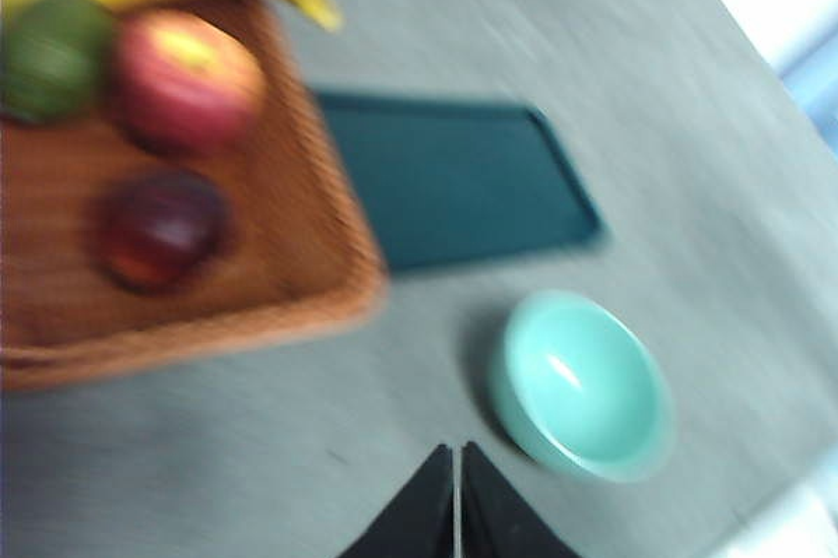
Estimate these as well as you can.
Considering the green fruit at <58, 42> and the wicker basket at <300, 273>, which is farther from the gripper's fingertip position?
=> the green fruit
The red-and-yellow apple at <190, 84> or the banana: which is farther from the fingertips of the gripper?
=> the banana
